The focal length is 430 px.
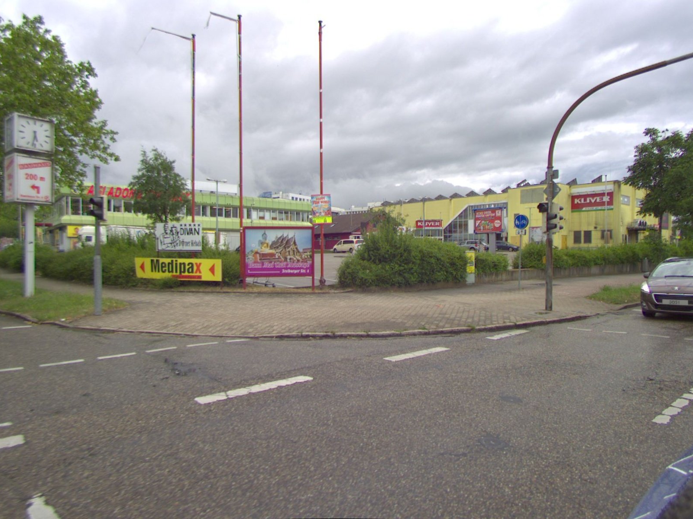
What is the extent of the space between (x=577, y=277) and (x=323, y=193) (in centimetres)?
1803

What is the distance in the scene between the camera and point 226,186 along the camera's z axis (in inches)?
2400

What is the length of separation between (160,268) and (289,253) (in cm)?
453

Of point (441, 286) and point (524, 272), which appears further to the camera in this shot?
point (524, 272)

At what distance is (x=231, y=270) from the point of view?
1466 cm

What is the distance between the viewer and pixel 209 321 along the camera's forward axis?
942cm

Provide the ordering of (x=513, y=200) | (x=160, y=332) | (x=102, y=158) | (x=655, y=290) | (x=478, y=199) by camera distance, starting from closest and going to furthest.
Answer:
1. (x=160, y=332)
2. (x=655, y=290)
3. (x=102, y=158)
4. (x=513, y=200)
5. (x=478, y=199)

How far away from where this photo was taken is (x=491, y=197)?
78725mm

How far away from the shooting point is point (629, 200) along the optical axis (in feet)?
213

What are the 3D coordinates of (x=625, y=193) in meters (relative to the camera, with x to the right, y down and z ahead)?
(40.84, -9.33, 63.80)

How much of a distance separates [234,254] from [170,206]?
20.8 ft

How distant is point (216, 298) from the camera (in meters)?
12.6

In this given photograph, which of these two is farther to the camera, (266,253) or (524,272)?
(524,272)

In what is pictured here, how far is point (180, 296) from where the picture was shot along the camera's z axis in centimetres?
1308

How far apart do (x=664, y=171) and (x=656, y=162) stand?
21.6 inches

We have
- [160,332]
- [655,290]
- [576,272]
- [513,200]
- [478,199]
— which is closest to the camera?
[160,332]

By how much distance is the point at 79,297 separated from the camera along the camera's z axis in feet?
37.6

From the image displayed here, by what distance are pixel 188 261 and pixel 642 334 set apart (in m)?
12.7

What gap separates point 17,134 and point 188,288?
254 inches

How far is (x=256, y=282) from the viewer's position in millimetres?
15668

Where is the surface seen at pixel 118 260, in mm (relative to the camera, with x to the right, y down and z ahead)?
(-8474, 44, 15816)

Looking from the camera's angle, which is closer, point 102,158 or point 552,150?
point 552,150

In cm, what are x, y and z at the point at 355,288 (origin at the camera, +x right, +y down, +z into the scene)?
(30, 98, 1505)
